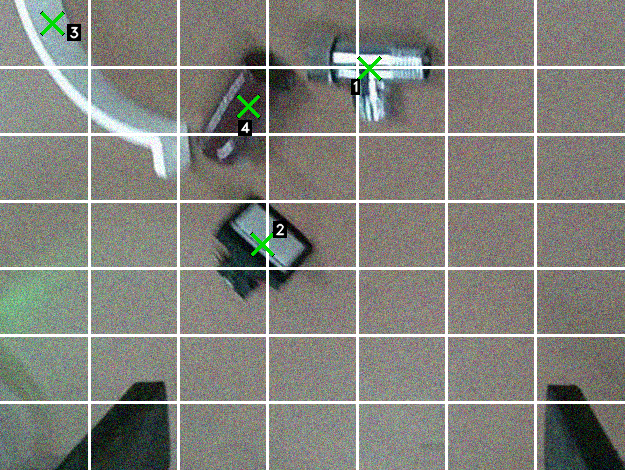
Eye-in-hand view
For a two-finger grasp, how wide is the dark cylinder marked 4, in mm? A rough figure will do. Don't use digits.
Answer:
twenty-four millimetres
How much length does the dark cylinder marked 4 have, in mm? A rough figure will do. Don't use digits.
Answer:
sixty-five millimetres
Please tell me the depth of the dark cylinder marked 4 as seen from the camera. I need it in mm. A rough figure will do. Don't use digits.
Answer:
three hundred twenty-four millimetres
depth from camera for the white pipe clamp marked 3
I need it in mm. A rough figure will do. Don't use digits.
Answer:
three hundred sixty-five millimetres
